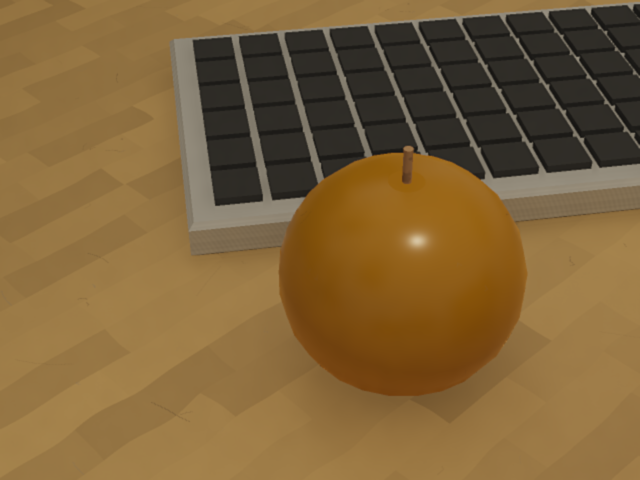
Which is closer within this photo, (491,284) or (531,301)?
(491,284)

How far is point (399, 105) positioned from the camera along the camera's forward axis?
0.391m

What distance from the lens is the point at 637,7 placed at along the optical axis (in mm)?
452

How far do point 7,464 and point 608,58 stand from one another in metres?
0.274

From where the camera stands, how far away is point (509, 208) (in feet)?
1.170

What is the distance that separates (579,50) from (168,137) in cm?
16.8

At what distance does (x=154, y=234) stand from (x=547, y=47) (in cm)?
17.9

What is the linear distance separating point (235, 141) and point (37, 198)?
0.074m

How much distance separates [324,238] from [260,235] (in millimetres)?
79

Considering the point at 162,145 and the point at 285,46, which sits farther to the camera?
the point at 285,46

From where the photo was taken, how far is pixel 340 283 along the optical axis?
265mm

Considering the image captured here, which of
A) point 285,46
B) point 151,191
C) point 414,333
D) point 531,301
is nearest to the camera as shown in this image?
point 414,333

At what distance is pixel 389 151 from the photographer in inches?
14.53

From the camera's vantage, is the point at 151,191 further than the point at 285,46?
No

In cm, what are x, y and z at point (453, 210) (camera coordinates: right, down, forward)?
(3.4, -0.7, 26.8)

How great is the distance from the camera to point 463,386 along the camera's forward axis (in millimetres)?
303

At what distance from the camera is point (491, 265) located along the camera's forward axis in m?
0.267

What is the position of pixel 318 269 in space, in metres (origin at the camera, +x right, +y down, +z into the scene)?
(0.000, 0.008, 0.269)

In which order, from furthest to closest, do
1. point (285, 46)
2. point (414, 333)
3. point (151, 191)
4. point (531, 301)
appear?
1. point (285, 46)
2. point (151, 191)
3. point (531, 301)
4. point (414, 333)

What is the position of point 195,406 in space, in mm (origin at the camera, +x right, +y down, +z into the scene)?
(-35, 47, 298)

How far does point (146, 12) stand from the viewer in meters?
0.488

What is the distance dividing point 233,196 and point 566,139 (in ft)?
0.395

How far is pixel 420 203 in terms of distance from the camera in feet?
0.879
